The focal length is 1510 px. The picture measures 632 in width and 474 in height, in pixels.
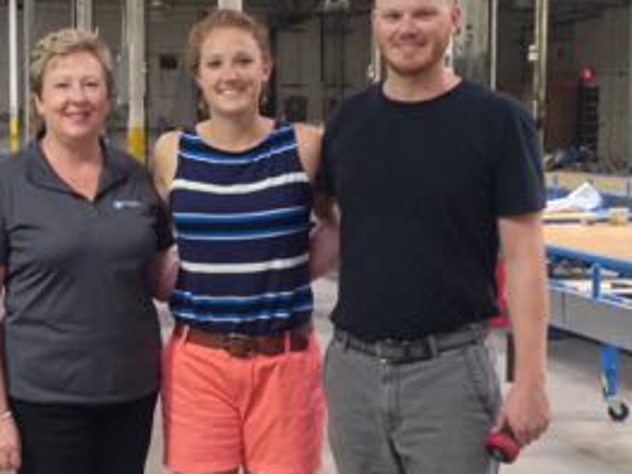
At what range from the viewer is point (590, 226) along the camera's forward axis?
10.8 meters

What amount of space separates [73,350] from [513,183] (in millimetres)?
1026

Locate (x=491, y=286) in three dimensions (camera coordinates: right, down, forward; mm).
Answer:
(364, 103, 3168)

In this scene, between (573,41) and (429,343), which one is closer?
(429,343)

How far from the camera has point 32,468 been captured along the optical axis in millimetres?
3396

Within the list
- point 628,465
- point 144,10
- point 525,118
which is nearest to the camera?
point 525,118

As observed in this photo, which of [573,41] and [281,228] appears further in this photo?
[573,41]

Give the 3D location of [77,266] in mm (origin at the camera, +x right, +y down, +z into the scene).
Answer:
(-521, 65, 3290)

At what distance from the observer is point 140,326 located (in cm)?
338

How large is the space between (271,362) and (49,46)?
2.86 feet

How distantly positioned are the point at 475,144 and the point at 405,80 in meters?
0.22

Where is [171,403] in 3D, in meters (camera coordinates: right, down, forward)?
(-0.32, 0.37, 3.35)

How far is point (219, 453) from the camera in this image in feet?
10.9

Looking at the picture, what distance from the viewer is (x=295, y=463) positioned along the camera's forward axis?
3.32 metres

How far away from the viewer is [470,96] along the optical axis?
3084 millimetres

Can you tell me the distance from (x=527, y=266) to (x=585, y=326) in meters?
5.18

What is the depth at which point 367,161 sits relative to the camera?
10.2 ft

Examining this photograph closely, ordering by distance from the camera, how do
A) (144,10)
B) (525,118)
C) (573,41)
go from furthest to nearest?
(573,41) > (144,10) > (525,118)

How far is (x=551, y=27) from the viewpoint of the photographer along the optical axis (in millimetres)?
41732

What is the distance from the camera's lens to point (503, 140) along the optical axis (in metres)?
3.03

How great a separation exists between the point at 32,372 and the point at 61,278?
8.7 inches

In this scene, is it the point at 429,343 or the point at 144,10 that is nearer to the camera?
the point at 429,343

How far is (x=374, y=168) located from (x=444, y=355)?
40cm
